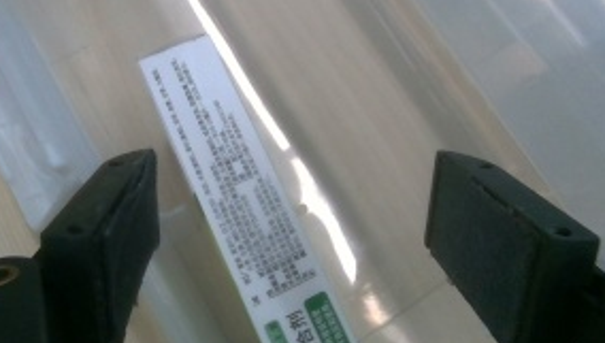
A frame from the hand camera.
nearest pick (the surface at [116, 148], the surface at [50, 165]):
The surface at [50, 165].
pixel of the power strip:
Can't see any power strip.
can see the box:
True.
